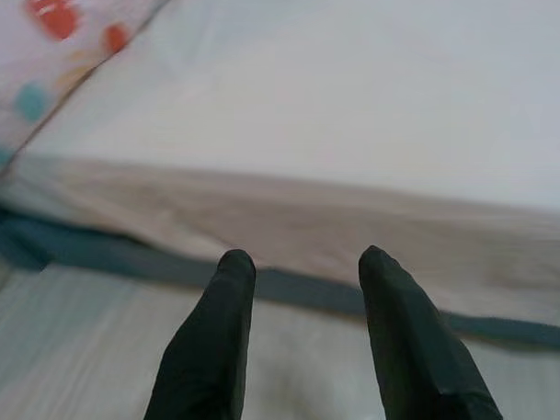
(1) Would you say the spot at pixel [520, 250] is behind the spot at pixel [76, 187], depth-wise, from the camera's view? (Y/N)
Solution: N
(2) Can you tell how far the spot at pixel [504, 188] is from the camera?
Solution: 15.7 inches
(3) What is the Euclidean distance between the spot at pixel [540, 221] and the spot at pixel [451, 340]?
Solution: 15.9 inches
